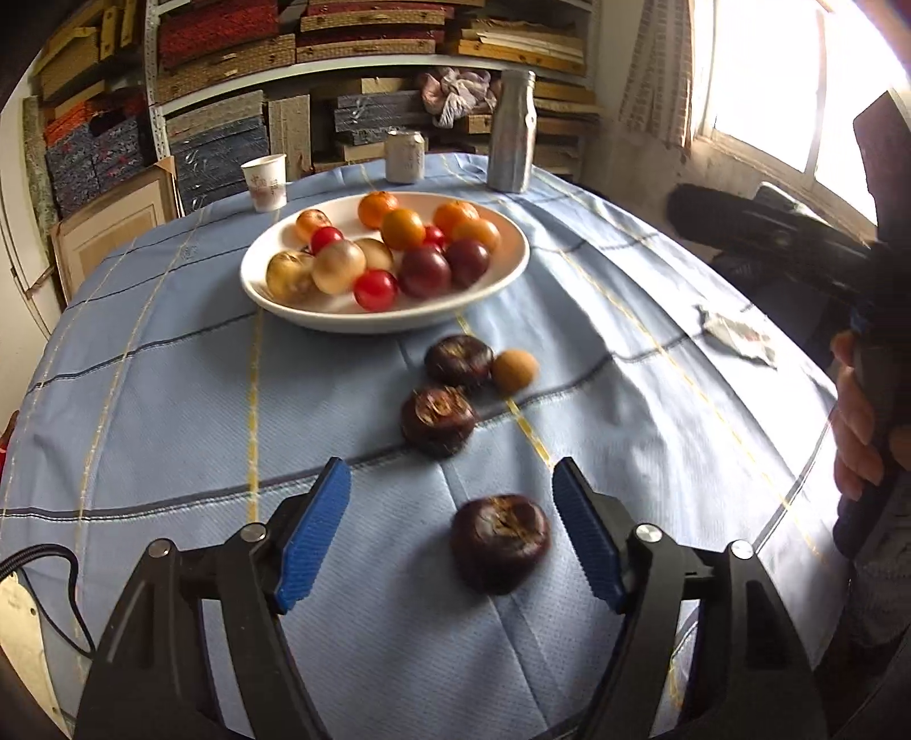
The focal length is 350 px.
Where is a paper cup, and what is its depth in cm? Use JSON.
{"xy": [263, 173], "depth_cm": 39.8}
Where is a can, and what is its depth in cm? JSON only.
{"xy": [403, 150], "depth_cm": 46.7}
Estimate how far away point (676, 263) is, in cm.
35.5
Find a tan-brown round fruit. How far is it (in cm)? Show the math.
Pixel: (513, 371)
Opposite edges: (494, 381), (534, 357)
Span in the image = √((534 - 494)² + (381 - 357)²) = 47 px
Physical span ≈ 2.9 cm
Depth = focal length · physical span / span in the image = 350 · 2.9 / 47 = 21.6 cm
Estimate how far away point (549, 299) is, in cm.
28.6
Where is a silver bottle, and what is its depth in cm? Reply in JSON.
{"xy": [513, 132], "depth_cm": 43.1}
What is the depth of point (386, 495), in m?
0.165
